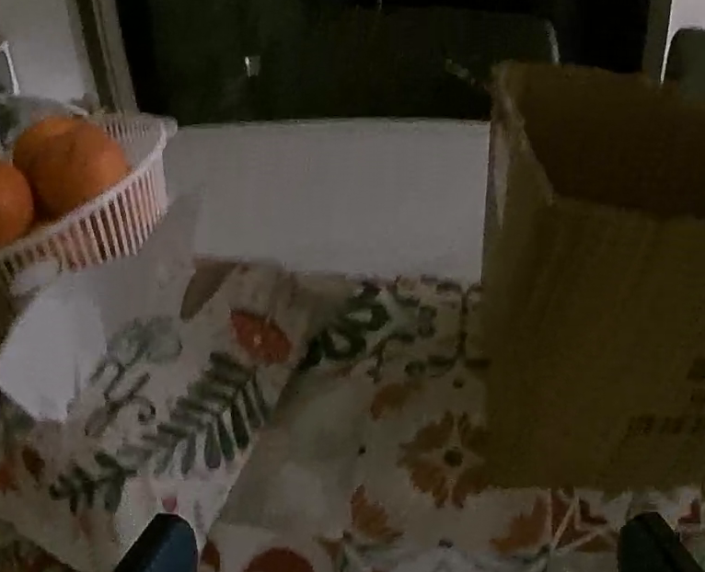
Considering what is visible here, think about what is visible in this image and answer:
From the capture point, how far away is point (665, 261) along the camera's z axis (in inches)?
6.04

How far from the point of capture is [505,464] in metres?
0.231

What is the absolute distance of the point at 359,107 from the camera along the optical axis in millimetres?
661

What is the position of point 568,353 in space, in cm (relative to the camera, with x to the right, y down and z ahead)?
(7.4, 2.2, 18.4)

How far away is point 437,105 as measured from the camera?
2.100 feet

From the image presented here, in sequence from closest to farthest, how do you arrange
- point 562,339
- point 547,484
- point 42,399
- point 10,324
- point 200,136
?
point 562,339 → point 42,399 → point 547,484 → point 10,324 → point 200,136

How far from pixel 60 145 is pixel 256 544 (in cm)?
30.2

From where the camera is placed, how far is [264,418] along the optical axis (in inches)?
10.33

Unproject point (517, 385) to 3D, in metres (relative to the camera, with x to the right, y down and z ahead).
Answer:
(0.060, 0.036, 0.198)

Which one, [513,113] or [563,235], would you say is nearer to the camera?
[563,235]

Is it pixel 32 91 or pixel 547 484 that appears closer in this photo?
pixel 547 484

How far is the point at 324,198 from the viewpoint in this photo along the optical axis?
47.8cm

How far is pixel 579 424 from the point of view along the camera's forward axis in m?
0.206

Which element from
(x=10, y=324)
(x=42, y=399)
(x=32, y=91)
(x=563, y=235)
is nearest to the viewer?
(x=563, y=235)

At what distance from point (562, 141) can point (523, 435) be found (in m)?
0.156

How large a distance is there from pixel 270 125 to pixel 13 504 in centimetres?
50.8

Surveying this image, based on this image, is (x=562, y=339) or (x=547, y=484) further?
(x=547, y=484)

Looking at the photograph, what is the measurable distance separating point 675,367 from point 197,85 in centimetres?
168.2

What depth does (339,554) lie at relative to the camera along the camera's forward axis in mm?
226

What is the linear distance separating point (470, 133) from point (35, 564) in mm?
536

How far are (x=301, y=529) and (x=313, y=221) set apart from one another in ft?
0.870

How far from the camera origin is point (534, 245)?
162 mm

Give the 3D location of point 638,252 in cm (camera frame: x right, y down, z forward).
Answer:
(8.4, -1.2, 15.3)
